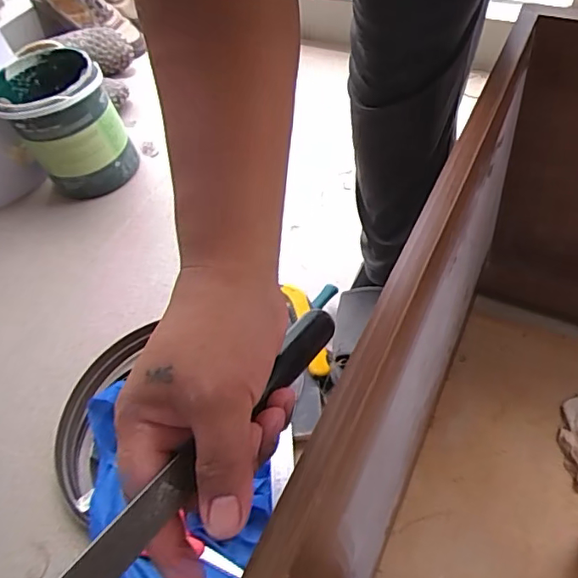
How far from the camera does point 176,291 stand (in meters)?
0.288

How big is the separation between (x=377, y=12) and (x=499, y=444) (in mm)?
529

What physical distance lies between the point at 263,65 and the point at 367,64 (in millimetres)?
253

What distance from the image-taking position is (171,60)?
30.8 centimetres

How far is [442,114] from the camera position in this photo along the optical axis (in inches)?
22.57

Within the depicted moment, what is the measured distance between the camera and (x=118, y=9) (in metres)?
1.245

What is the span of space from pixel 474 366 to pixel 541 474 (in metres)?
0.156

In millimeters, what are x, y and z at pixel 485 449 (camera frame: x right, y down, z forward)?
(251, 202, 657)

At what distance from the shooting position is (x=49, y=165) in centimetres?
96.5

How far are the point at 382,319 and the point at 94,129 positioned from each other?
803 mm

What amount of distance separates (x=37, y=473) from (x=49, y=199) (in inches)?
20.47

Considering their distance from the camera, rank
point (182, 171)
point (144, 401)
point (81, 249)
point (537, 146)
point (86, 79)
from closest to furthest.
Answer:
point (144, 401) → point (182, 171) → point (537, 146) → point (86, 79) → point (81, 249)

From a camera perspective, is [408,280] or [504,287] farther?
[504,287]

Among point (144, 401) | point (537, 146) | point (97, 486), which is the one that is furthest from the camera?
point (97, 486)

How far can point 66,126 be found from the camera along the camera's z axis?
912 millimetres

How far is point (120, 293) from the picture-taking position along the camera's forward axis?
2.952 ft

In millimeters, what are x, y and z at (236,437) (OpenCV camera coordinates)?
(-22, 66, 249)

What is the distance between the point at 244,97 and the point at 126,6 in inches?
46.80

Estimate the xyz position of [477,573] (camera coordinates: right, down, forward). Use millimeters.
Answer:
(213, 315, 591)

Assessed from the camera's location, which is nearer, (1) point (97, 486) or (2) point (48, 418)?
(1) point (97, 486)

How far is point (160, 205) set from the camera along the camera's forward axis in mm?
977

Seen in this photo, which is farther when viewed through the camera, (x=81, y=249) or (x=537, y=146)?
(x=81, y=249)

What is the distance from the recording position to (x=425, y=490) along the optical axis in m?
0.647
